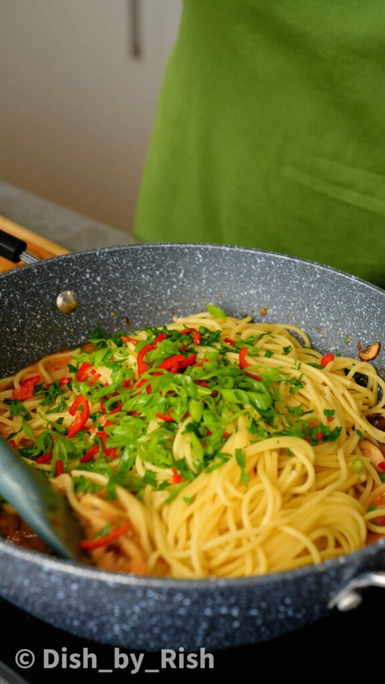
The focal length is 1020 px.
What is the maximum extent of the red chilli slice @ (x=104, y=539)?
around 3.2 centimeters
